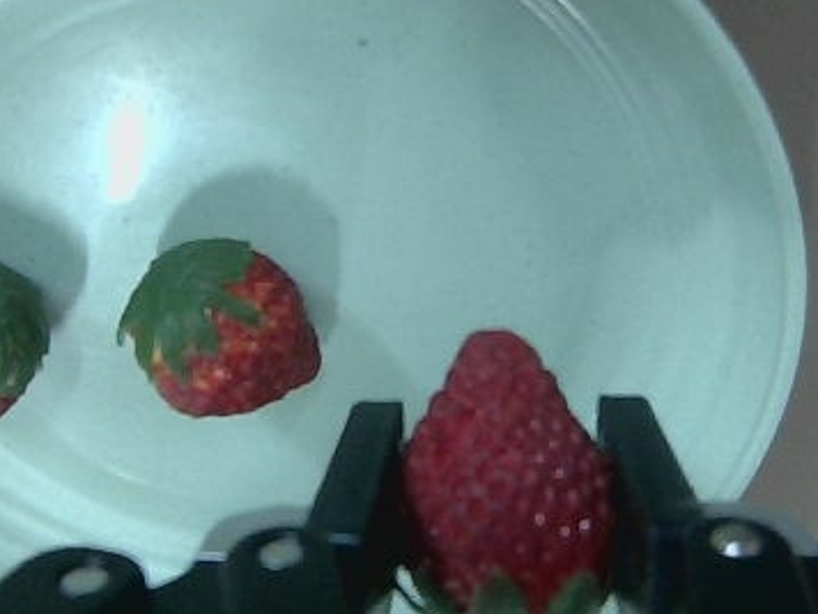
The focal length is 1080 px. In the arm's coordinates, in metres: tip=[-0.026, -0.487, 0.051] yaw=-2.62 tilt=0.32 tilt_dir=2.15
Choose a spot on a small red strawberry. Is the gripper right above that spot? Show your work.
Small red strawberry: pixel (221, 332)
Spot straight below the gripper: (481, 270)
Gap right in the image ~ -0.045 m
Gap up in the image ~ 0.004 m
Image right, in the arm's axes = (cos(yaw), sin(yaw)) = (cos(-2.62), sin(-2.62)) = (-0.867, -0.498)
Image up, in the arm's axes = (-sin(yaw), cos(yaw)) = (0.498, -0.867)
Move = gap right * image right + gap up * image up = -0.045 * (-0.867, -0.498) + 0.004 * (0.498, -0.867) = (0.041, 0.019) m
Target = tip + move = (-0.026, -0.487) + (0.041, 0.019) = (0.015, -0.468) m
Distance to move = sqrt(0.041**2 + 0.019**2) = 0.045 m
Lined up (within 0.02 m)? 0.045 >= 0.02, so no
